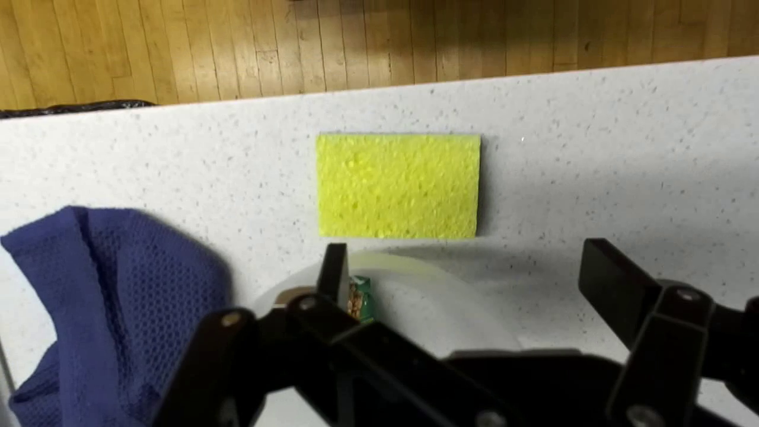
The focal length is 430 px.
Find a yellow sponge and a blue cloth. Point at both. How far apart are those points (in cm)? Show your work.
Yellow sponge: pixel (399, 179), depth ≈ 30.4 cm
Blue cloth: pixel (127, 282), depth ≈ 31.6 cm
Gap in the image plane ≈ 21.0 cm
Depth gap = 31.6 - 30.4 = 1.2 cm
Straight-line distance = √(gap in the image plane² + depth gap²) = √(21.0² + 1.2²) = 21.0 cm
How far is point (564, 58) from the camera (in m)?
1.063
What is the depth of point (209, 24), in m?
1.124
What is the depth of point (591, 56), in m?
1.054
